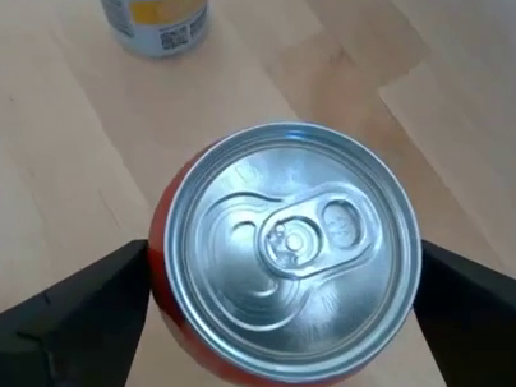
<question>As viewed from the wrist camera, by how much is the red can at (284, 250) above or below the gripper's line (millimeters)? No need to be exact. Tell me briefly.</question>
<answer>14mm up in the wrist view.</answer>
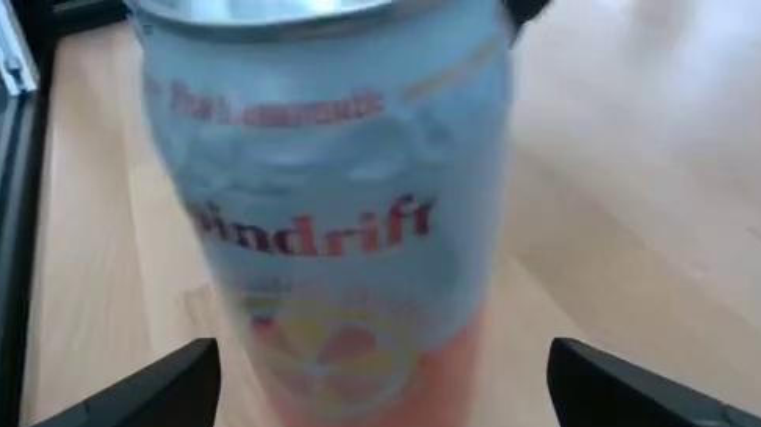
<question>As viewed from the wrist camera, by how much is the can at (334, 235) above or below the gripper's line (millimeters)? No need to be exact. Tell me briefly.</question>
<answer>34mm up in the wrist view.</answer>
